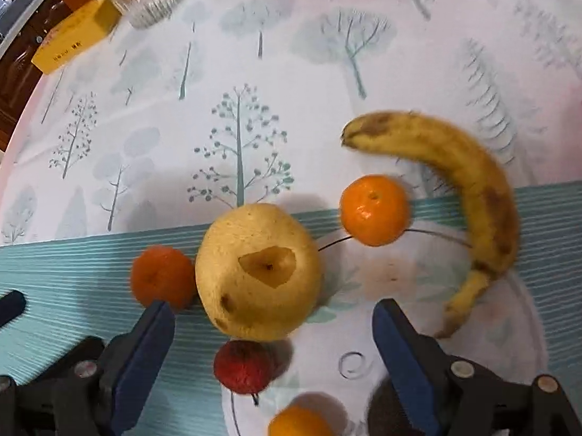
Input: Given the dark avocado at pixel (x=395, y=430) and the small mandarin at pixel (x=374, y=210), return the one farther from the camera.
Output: small mandarin
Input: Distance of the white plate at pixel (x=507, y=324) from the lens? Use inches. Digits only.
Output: 5.8
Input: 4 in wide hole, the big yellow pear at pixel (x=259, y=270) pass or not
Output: yes
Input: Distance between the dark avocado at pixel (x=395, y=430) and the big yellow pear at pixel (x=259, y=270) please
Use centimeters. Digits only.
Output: 10.0
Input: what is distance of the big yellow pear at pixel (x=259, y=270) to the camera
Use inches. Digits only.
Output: 6.2
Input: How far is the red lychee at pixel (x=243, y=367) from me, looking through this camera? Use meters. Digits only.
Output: 0.160
